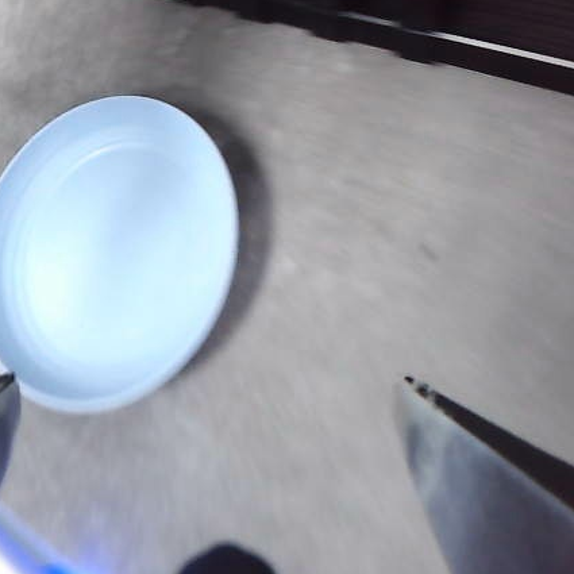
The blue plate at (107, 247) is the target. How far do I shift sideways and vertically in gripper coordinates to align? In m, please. Move 0.073m left and 0.057m down.
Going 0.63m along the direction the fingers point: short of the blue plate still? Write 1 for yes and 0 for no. 0
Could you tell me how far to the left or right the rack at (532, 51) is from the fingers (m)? Close to 0.152m right.
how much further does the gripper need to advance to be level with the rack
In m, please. 0.198m more.
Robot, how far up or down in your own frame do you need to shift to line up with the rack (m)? About 0.065m up.
